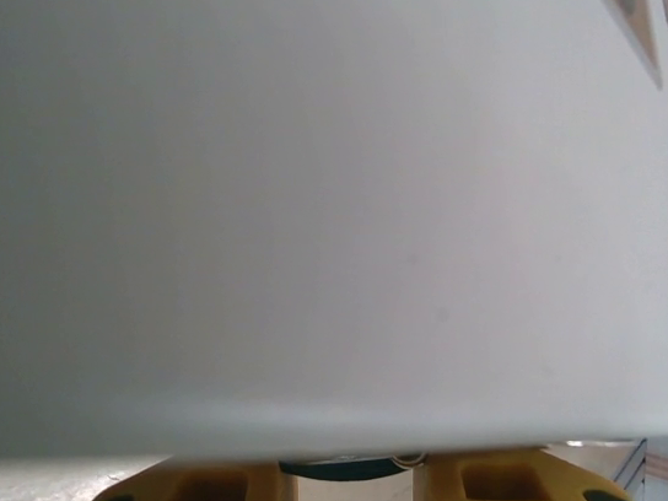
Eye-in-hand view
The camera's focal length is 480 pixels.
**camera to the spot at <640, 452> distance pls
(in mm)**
586 mm

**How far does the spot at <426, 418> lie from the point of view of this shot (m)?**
0.054 m

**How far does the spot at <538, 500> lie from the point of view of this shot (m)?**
0.061 m

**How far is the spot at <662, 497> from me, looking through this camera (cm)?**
59.3 cm

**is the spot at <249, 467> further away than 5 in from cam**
nope

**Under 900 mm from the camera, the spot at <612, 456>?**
yep

